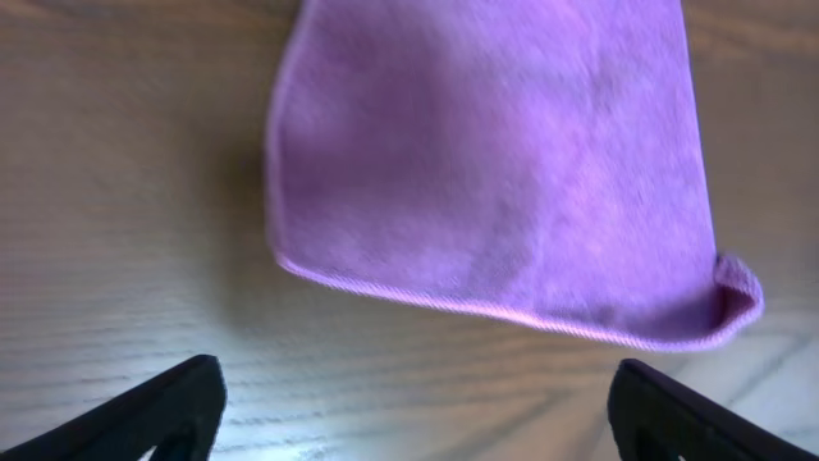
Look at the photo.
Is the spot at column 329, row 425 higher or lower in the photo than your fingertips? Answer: The spot at column 329, row 425 is lower in the photo.
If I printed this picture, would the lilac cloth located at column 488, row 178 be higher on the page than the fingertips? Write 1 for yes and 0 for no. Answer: 1.
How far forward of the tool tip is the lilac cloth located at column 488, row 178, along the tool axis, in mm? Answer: Still 120 mm.
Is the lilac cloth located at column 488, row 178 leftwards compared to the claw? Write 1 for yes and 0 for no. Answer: 0
